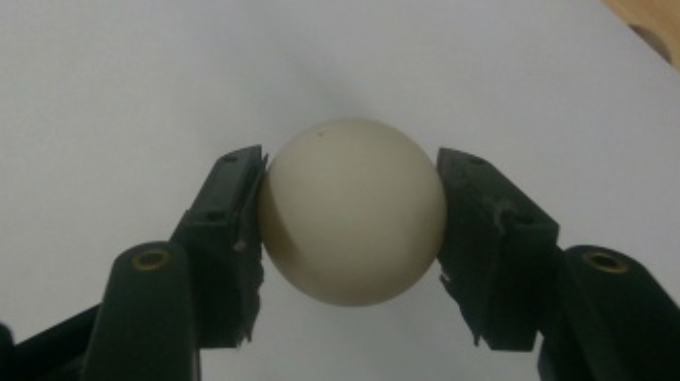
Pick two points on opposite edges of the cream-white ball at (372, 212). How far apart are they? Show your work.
True size ≈ 3.7 cm
Opposite edges: (260, 212), (446, 212)
Apparent size = 446 − 260 = 186 px
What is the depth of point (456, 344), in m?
0.231
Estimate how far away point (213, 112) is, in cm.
25.4
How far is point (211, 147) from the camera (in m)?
0.248
